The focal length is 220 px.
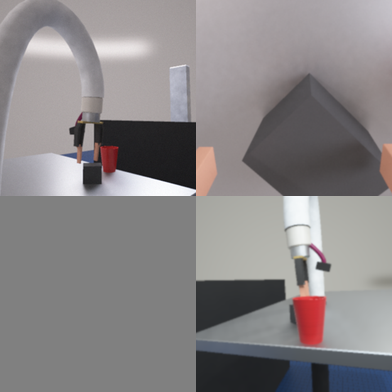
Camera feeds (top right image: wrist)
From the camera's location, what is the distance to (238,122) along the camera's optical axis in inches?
6.33

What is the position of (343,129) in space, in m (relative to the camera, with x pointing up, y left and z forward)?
(-0.014, -0.022, 0.100)

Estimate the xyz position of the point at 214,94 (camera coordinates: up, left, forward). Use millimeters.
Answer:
(3, 56, 155)

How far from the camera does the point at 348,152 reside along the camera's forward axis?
0.103m

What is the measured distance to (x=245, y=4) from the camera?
0.137 m

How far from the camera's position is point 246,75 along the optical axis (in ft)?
0.493

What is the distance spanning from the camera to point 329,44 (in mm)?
141

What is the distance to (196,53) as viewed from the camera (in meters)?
0.148

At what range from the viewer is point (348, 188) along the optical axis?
0.108m

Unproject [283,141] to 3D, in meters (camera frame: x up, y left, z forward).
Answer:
(-0.020, 0.005, 0.103)

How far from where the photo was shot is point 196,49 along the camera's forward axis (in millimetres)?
147

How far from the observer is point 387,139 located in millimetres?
159
